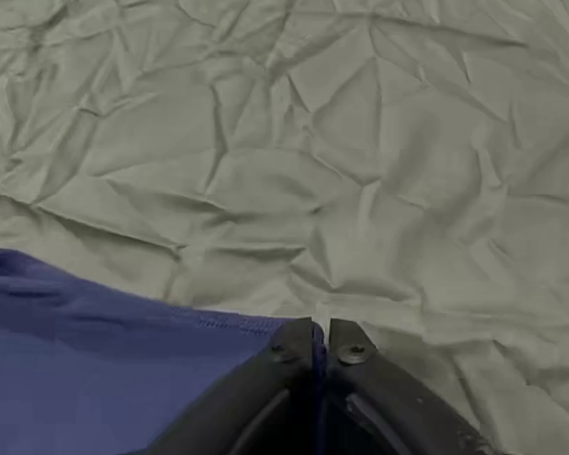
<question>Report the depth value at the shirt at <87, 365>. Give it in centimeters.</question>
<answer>18.5 centimetres</answer>
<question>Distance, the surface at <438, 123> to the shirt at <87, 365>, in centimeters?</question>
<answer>25.0 centimetres</answer>
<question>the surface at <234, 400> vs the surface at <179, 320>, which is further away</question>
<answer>the surface at <179, 320></answer>
